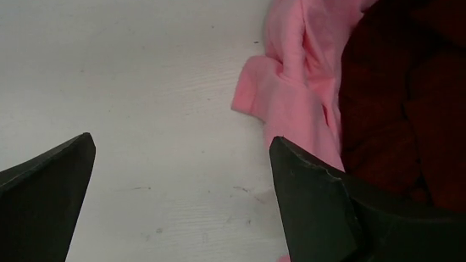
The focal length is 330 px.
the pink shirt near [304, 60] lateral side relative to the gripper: right
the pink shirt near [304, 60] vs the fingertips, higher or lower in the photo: higher
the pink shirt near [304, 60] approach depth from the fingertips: 13 centimeters
